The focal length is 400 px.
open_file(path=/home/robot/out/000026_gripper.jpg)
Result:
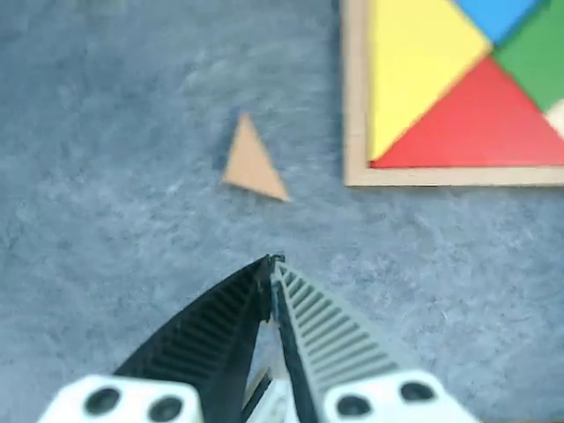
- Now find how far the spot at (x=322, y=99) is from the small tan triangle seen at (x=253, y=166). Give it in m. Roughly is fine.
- about 0.05 m
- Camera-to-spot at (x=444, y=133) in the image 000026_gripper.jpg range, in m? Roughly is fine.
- about 0.18 m
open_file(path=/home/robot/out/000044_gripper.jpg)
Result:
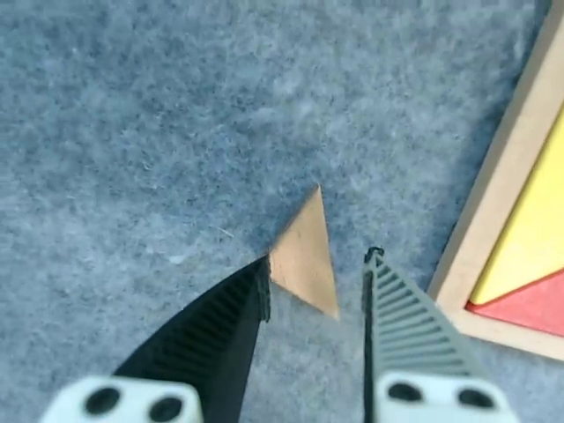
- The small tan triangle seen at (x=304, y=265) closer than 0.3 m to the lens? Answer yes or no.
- yes
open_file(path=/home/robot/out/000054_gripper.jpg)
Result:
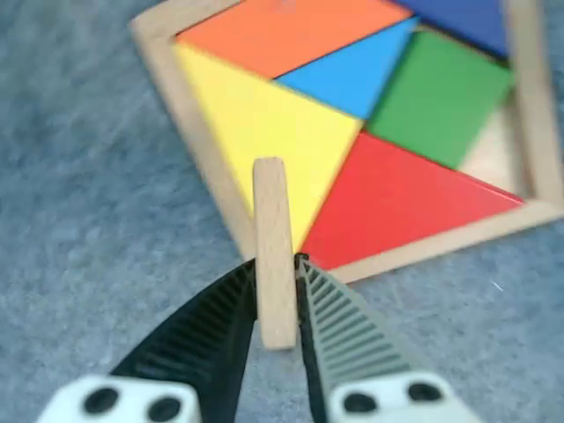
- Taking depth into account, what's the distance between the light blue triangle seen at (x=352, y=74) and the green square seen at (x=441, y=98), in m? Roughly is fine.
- about 0.03 m
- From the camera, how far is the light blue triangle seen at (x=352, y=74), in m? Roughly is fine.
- about 0.13 m
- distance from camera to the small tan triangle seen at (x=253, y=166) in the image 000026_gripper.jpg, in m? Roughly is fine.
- about 0.20 m
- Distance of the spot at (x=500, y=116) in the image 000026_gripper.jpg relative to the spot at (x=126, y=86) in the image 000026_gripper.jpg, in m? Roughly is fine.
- about 0.17 m
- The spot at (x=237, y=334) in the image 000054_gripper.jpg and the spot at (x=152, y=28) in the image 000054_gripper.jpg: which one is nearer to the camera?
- the spot at (x=237, y=334) in the image 000054_gripper.jpg
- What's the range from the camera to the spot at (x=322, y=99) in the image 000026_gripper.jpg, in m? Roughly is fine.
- about 0.19 m
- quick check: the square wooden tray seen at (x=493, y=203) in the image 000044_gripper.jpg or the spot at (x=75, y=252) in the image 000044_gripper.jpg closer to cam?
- the square wooden tray seen at (x=493, y=203) in the image 000044_gripper.jpg
